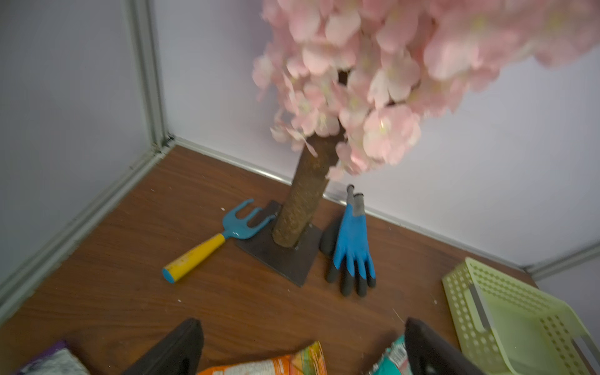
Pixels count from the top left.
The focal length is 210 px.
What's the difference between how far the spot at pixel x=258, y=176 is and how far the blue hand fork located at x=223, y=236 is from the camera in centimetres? 15.6 cm behind.
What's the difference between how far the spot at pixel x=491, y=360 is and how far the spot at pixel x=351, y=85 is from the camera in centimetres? 17.3 cm behind.
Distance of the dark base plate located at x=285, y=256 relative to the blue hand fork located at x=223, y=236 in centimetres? ~12.0 cm
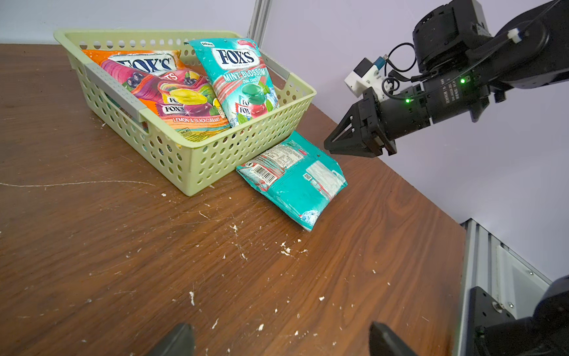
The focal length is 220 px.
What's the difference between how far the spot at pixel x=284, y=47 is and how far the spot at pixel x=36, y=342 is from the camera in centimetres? 52.1 cm behind.
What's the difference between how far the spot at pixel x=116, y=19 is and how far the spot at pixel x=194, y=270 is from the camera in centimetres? 22.5 cm behind.
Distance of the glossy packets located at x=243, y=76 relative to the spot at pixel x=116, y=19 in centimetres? ~28.5 cm
